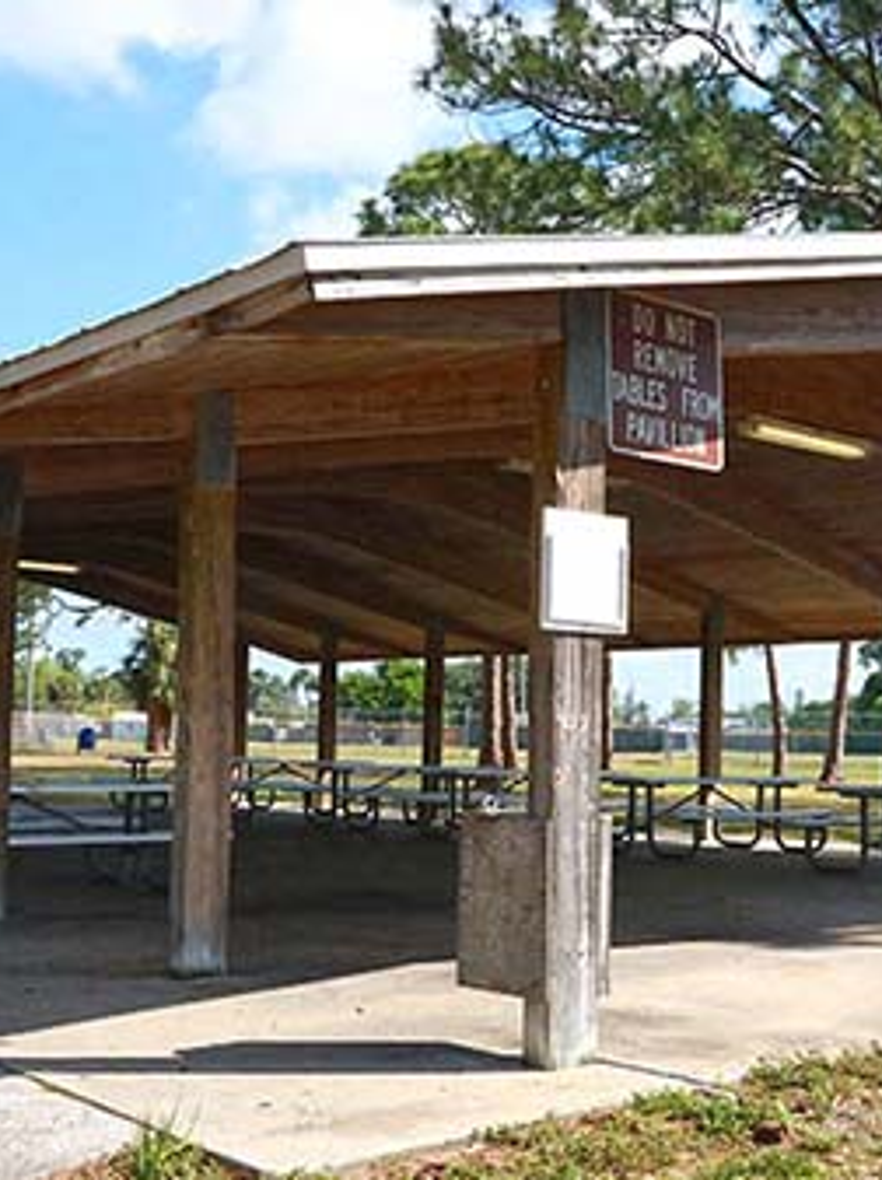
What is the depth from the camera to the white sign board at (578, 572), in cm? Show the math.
Edge pixels: (584, 509), (584, 635)
Actual size across the view ≈ 36.8 cm
Apparent size = 635 - 509 = 126 px
Focal length ≈ 1660 px
Distance from the camera = focal length × actual size / apparent size = 1660 × 36.8 / 126 = 484.8 cm
